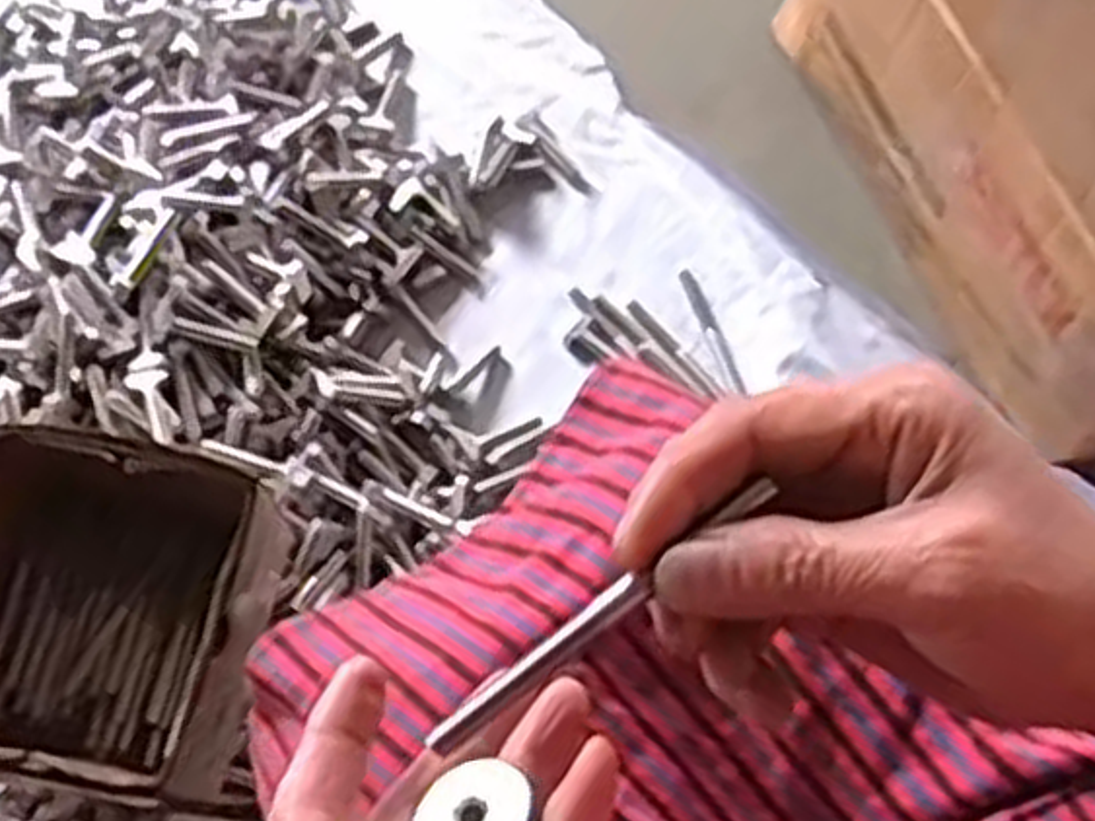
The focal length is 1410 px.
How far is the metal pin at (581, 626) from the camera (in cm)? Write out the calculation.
Edges: (426, 751), (773, 484)
Physical size ≈ 9.4 cm
Apparent size = √((773 - 426)² + (751 - 484)²) = 438 px
Depth = focal length × physical size / apparent size = 1410 × 9.4 / 438 = 30.3 cm
